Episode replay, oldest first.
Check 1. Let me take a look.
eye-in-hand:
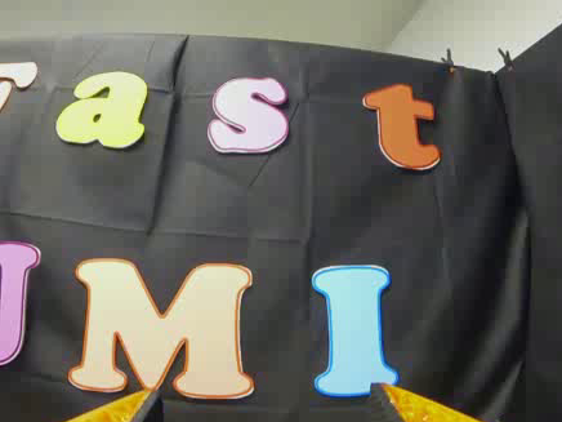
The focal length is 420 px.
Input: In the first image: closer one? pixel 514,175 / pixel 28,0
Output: pixel 514,175
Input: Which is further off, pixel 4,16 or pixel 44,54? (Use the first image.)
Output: pixel 4,16
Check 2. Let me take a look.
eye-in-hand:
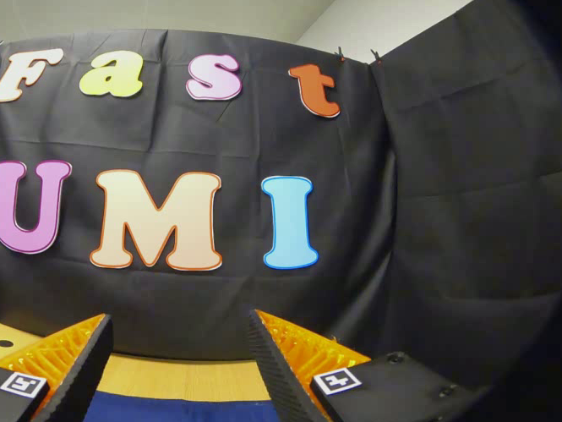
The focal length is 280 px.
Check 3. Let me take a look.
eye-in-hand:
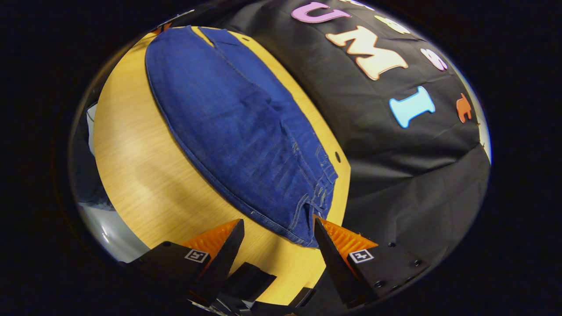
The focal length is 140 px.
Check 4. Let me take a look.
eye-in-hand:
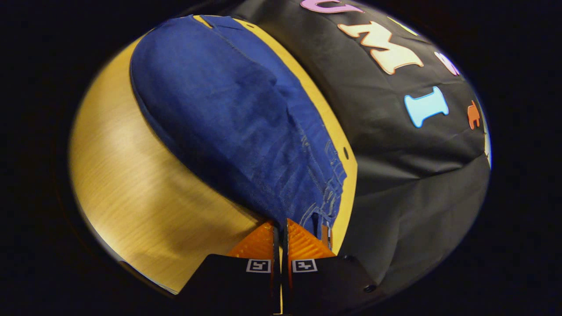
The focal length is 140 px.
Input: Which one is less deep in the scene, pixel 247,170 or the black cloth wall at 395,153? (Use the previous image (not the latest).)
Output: pixel 247,170
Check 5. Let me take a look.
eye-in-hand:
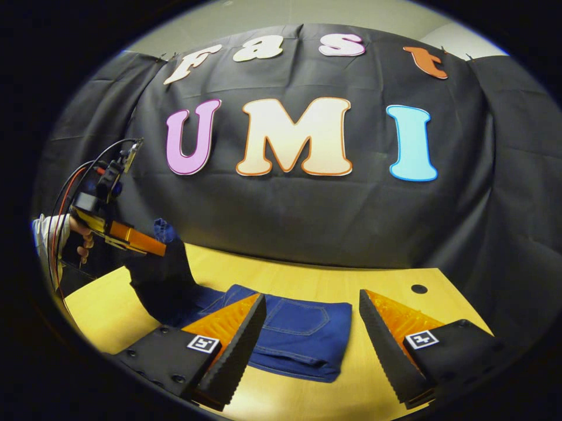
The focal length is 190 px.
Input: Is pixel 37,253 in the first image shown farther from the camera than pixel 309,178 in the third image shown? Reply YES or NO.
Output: YES
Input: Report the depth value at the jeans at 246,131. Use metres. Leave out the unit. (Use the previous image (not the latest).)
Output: 0.152
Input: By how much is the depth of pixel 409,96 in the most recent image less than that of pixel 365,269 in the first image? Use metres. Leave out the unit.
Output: 0.446
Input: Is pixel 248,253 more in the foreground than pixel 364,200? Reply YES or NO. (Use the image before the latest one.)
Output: YES
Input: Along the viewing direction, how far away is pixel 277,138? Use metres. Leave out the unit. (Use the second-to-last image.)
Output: 0.189
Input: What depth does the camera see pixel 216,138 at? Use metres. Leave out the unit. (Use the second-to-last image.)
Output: 0.120
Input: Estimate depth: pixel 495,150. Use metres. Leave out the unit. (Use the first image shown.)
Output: 1.105
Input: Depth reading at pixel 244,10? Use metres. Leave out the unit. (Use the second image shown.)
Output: 2.079
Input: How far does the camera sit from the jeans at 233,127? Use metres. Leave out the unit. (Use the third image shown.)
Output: 0.199
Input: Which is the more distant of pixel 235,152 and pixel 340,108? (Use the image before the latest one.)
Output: pixel 340,108
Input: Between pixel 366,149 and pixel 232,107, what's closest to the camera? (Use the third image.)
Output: pixel 232,107
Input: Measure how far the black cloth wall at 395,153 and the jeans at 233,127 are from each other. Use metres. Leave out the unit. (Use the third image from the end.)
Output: 0.861
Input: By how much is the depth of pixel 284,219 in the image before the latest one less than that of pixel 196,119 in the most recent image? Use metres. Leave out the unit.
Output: 0.508
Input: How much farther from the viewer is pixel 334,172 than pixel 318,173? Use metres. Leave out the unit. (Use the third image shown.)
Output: 0.131
